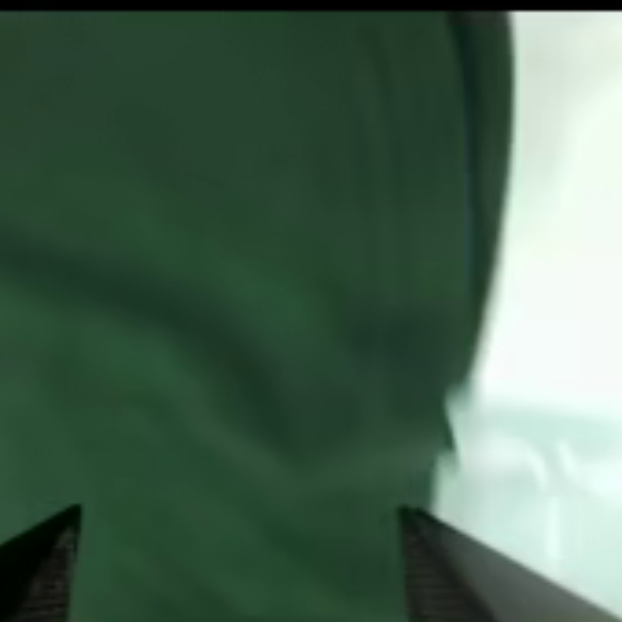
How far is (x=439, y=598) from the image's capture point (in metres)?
0.168

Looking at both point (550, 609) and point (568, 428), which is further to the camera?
point (568, 428)

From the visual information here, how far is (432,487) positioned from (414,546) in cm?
6.1

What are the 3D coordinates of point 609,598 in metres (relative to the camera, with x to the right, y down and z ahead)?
(0.085, 0.082, 0.246)

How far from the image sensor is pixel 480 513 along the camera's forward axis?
0.795 ft

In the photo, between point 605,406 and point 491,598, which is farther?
point 605,406

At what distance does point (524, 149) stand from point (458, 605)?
0.095 meters

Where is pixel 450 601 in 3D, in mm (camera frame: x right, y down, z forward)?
(27, 56, 163)

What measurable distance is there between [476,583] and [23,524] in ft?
0.698

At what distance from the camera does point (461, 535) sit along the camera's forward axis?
6.97 inches

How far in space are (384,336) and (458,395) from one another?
2.5 cm

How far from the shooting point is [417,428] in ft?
0.766

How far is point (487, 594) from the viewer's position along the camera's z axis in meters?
0.147

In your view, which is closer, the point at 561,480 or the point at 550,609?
the point at 550,609

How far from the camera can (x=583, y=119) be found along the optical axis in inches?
7.08

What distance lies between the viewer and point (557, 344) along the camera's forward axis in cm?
20.8

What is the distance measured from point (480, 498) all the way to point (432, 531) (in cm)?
6.6

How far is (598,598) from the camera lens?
0.246 meters

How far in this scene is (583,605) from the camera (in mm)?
142

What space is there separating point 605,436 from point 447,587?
74 mm

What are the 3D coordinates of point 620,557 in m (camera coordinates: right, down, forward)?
(0.084, 0.068, 0.237)
